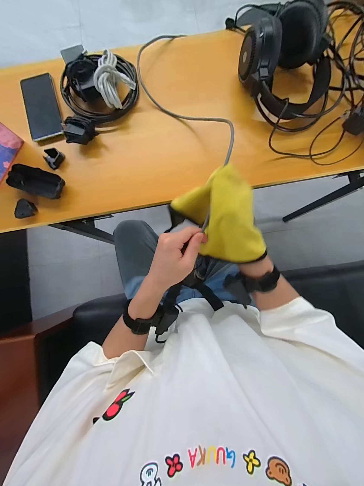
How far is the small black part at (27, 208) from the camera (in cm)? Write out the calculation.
Opposite edges: (14, 209), (37, 209)
Actual span across the view: about 4.8 cm
Apparent span = 37 - 14 = 23 px
Focal length: about 180 px
Depth = focal length * actual span / apparent span = 180 * 4.8 / 23 = 37.6 cm
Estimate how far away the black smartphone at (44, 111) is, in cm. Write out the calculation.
Opposite edges: (34, 76), (49, 139)
Actual span across the view: about 14.5 cm
Apparent span = sqrt((49 - 34)^2 + (139 - 76)^2) = 65 px
Depth = focal length * actual span / apparent span = 180 * 14.5 / 65 = 40.2 cm
